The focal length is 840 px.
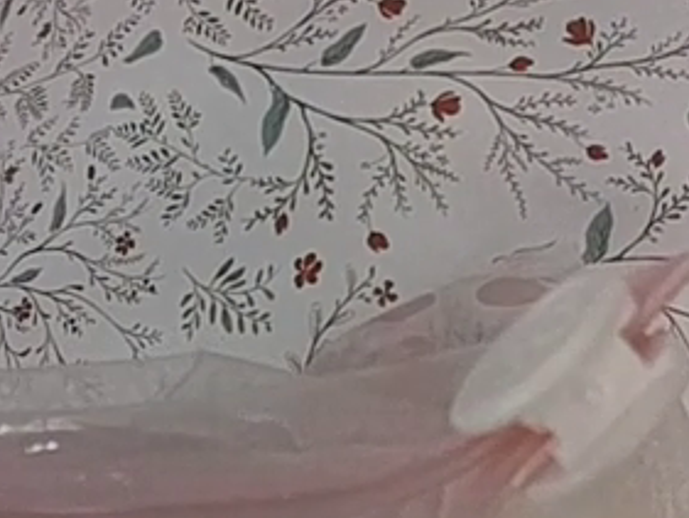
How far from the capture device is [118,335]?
46.0 cm

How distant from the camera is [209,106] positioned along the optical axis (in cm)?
47.7

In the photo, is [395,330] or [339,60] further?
[339,60]

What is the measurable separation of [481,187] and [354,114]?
8.4 cm

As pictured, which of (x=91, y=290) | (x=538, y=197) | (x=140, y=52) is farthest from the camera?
(x=140, y=52)

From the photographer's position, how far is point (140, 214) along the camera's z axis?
478mm

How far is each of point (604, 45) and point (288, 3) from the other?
189 mm

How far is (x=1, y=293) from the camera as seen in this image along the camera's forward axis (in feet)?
1.712

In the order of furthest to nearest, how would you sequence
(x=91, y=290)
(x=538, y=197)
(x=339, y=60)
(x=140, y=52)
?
(x=140, y=52), (x=91, y=290), (x=339, y=60), (x=538, y=197)

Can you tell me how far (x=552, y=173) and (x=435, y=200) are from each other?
0.187 ft

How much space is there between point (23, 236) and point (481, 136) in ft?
1.019

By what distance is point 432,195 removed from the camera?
0.392 metres

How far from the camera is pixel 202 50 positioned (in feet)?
1.622

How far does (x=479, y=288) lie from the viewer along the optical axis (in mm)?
360

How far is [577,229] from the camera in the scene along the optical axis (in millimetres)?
354

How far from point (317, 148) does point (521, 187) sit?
113mm

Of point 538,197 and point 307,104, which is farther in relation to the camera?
point 307,104

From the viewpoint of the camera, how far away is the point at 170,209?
0.467 m

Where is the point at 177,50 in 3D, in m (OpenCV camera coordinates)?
(-0.103, -0.130, 0.504)

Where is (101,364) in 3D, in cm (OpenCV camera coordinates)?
(-13.2, 5.5, 43.7)

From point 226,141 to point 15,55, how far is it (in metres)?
0.243

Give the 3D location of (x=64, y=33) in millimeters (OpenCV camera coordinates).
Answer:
(-201, -166, 570)
